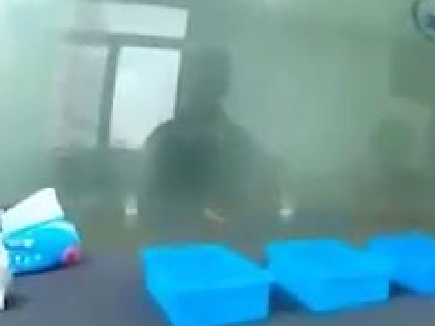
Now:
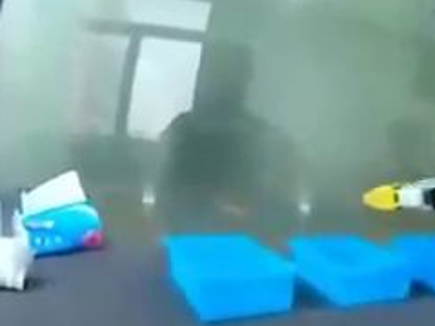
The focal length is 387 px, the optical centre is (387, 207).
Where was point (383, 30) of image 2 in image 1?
[358, 29]
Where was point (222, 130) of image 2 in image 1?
[203, 137]
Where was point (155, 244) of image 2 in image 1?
[136, 257]
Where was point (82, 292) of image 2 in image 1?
[67, 307]
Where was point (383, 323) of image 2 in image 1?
[367, 325]
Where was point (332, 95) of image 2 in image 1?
[309, 97]
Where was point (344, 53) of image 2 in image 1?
[320, 54]
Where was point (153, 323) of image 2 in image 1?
out of view
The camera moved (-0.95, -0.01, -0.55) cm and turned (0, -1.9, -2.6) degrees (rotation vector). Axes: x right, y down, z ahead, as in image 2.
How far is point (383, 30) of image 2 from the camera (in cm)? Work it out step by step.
Match in image 1: (358, 29)
Lens distortion: too large to triangulate
Depth ≈ 73.8 cm
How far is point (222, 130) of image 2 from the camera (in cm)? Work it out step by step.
Match in image 1: (203, 137)
Lens distortion: too large to triangulate
Depth ≈ 60.9 cm
